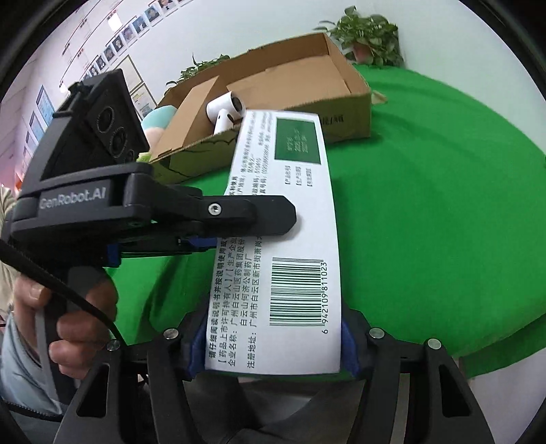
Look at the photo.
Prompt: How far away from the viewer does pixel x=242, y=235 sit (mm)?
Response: 98 mm

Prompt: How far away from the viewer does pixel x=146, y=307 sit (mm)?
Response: 192 mm

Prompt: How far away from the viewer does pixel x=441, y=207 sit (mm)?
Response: 142 mm

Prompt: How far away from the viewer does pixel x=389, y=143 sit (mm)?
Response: 222 mm

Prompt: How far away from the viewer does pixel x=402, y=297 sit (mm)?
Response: 118 mm

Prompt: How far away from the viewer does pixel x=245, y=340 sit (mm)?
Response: 84 mm

